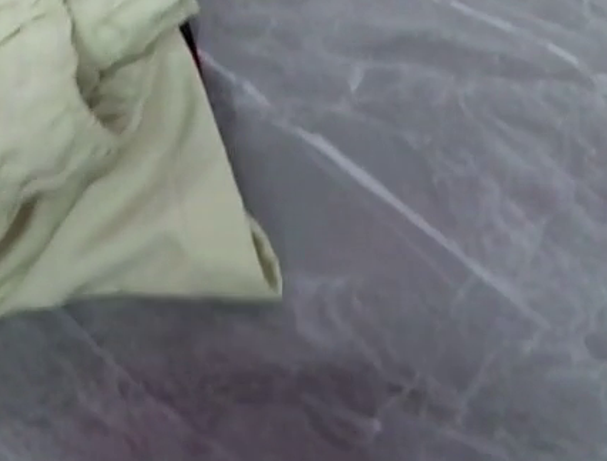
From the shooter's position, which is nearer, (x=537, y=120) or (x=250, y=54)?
(x=537, y=120)

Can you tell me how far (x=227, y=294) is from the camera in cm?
21.2

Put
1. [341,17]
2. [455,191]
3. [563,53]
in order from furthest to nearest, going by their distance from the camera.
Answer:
1. [341,17]
2. [563,53]
3. [455,191]

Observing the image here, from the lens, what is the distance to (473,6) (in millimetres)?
288

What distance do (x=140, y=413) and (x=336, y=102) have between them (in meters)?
0.151

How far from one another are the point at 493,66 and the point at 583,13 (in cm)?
7.8

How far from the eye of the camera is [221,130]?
0.836ft

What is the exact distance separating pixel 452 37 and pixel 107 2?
16.3 centimetres

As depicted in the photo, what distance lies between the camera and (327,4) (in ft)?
0.973

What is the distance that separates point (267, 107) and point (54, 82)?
10.9cm

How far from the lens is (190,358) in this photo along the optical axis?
0.660 ft

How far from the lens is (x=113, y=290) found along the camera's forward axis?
21.7cm

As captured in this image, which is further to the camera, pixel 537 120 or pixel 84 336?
pixel 537 120

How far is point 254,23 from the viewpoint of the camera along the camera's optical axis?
29.3cm

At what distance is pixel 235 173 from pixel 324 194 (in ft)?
0.123

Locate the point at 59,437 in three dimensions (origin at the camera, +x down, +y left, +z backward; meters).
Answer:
(0.071, 0.087, -0.189)

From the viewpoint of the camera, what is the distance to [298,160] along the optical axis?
0.793ft

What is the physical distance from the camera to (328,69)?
269 millimetres

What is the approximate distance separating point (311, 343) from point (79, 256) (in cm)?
9.2

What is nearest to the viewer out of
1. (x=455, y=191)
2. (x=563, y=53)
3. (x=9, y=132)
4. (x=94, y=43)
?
(x=9, y=132)

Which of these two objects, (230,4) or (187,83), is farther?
(230,4)

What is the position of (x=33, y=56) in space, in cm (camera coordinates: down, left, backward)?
(-5.8, 8.7, -17.5)

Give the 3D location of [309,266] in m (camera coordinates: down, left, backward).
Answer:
(0.013, -0.002, -0.216)
